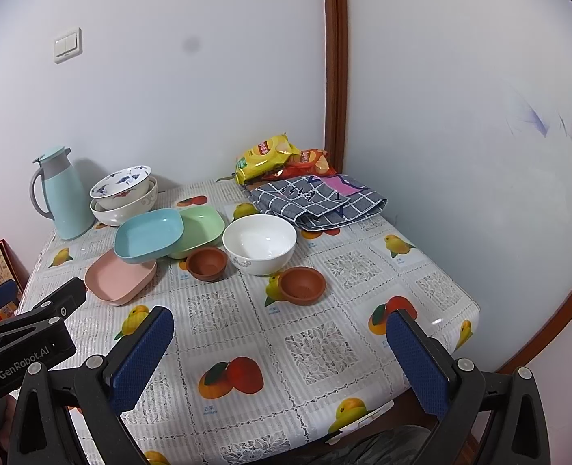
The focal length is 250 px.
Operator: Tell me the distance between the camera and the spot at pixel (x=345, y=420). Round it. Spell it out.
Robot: Twenty-three centimetres.
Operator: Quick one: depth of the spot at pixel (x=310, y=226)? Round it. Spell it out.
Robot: Forty-nine centimetres.
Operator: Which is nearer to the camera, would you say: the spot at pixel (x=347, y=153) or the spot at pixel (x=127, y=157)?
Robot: The spot at pixel (x=127, y=157).
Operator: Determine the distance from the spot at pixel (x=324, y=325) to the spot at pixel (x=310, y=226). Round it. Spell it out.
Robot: Twenty-one centimetres.
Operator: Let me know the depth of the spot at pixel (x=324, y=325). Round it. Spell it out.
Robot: Thirty-four centimetres.
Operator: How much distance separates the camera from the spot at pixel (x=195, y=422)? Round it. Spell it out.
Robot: Twenty-two centimetres.
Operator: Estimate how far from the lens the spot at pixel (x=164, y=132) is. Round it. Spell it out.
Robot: Sixty-two centimetres.
